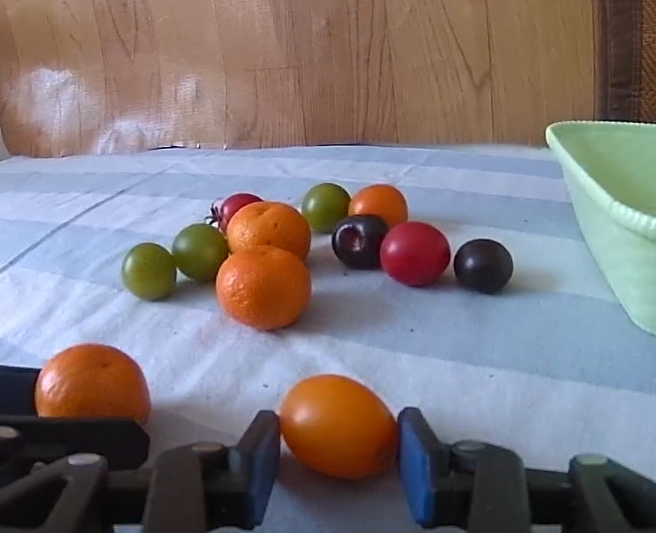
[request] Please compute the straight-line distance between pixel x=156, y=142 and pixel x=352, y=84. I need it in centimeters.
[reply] Around 24.4 cm, point to point.
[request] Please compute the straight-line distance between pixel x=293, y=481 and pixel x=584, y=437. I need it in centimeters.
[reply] Around 9.1 cm, point to point.
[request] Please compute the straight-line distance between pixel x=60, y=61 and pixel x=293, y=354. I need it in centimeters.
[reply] Around 61.7 cm, point to point.
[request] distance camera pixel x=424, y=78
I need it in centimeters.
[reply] Roughly 47.3 cm from the viewpoint.
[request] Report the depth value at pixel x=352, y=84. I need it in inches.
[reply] Roughly 19.7 in from the viewpoint.
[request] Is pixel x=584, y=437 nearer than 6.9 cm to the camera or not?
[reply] No.
